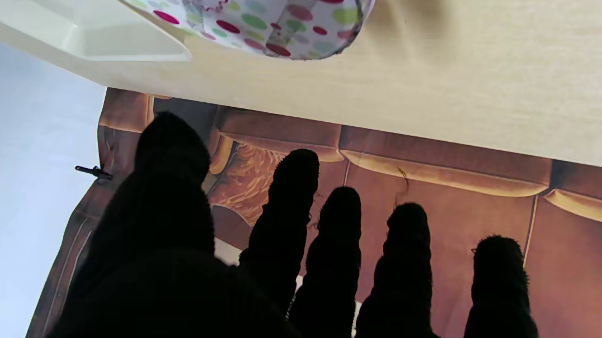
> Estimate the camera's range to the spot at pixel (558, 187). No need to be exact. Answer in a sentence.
Along the camera's viewing axis, the spot at pixel (558, 187) is 19 in out.
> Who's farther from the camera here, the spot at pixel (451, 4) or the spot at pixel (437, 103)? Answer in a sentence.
Between the spot at pixel (451, 4) and the spot at pixel (437, 103), the one lying at greater depth is the spot at pixel (437, 103).
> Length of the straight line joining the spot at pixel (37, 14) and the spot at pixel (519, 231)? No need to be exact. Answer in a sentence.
The spot at pixel (37, 14) and the spot at pixel (519, 231) sit about 30 in from each other.
